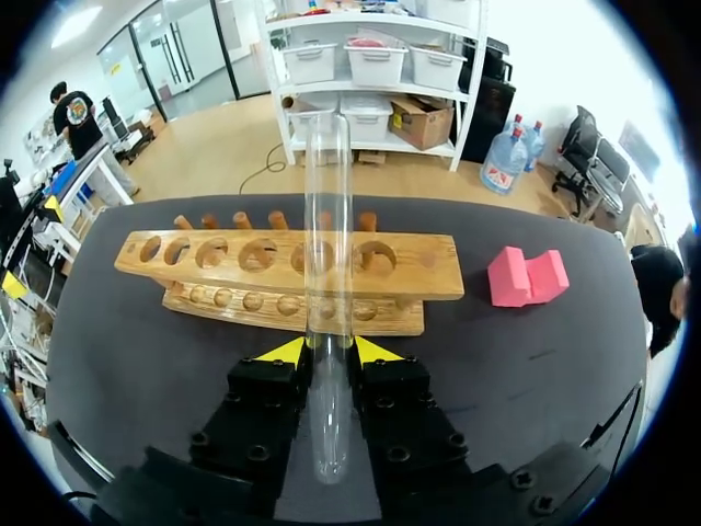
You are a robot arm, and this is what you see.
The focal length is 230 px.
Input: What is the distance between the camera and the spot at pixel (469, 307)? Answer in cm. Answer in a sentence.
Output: From the look of it, the spot at pixel (469, 307) is 17.8 centimetres from the camera.
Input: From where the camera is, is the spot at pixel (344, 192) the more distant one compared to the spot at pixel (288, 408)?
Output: Yes
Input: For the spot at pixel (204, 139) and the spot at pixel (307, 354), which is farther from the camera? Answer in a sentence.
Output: Of the spot at pixel (204, 139) and the spot at pixel (307, 354), the one sitting further away is the spot at pixel (204, 139).
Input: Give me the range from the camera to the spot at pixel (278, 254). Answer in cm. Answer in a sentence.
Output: The distance between the lens and the spot at pixel (278, 254) is 11.6 centimetres.
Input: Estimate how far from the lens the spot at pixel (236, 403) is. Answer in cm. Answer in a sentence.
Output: The z-distance from the camera to the spot at pixel (236, 403) is 6.0 centimetres.
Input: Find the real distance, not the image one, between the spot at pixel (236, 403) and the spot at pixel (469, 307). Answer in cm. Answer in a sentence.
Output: The direct distance between the spot at pixel (236, 403) and the spot at pixel (469, 307) works out to 19.2 centimetres.
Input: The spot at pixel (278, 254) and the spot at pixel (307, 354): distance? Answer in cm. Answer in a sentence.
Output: Between the spot at pixel (278, 254) and the spot at pixel (307, 354), the distance is 5.1 centimetres.
